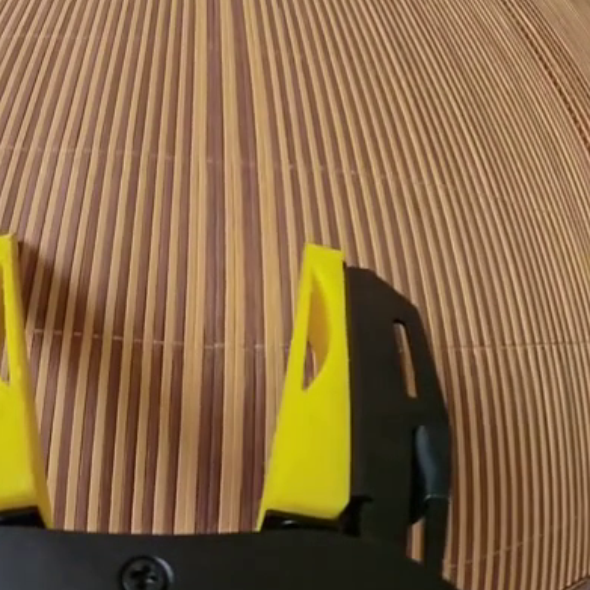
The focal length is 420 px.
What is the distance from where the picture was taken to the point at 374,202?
22.1cm

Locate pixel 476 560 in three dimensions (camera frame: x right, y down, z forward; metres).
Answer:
(0.091, 0.121, 0.174)

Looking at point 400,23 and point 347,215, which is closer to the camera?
point 347,215

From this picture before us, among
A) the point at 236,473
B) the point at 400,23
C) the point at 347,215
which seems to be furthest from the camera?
the point at 400,23

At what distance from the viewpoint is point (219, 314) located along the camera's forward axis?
174 millimetres

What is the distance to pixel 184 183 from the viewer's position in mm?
190

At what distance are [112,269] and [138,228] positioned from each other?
0.02m

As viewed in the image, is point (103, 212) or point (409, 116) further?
point (409, 116)

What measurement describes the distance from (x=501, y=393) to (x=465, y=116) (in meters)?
0.18

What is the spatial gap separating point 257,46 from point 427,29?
6.71 inches

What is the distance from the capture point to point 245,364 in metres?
0.17

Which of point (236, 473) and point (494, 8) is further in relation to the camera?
point (494, 8)

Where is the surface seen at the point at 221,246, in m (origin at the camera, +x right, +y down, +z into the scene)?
(-0.032, -0.021, 0.185)

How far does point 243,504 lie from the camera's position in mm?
152

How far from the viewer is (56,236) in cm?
16.0

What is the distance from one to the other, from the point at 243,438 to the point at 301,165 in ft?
0.44

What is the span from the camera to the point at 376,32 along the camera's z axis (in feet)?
0.94

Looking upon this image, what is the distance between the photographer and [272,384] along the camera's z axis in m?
0.17

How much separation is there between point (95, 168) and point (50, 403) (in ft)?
0.36

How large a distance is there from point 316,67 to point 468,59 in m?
0.16

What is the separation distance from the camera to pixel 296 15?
0.862ft

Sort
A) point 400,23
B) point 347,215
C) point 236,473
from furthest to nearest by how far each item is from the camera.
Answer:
point 400,23 > point 347,215 > point 236,473

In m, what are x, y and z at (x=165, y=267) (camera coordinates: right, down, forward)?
(-0.054, -0.011, 0.173)
